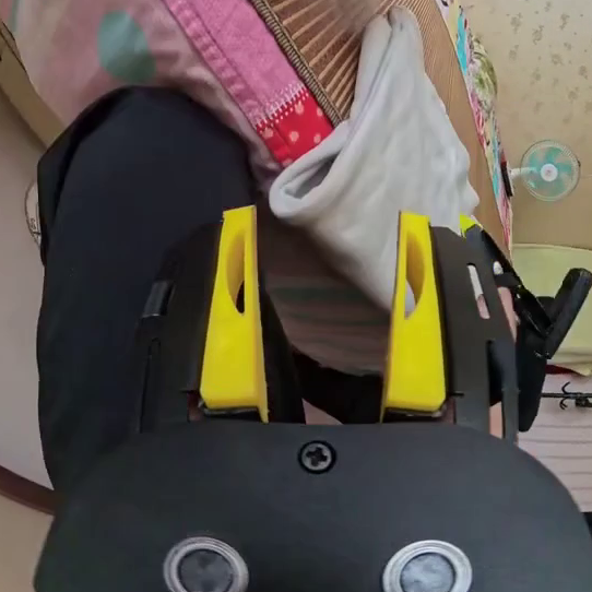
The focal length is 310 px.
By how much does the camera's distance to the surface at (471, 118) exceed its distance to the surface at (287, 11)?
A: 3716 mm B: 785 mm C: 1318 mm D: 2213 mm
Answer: B
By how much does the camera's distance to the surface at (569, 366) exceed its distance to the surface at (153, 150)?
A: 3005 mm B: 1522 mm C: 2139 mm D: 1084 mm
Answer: C
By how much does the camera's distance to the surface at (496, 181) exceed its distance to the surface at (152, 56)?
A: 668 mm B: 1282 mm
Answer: B
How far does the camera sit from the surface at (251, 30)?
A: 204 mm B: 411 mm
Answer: A
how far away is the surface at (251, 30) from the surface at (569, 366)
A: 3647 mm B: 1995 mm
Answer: A
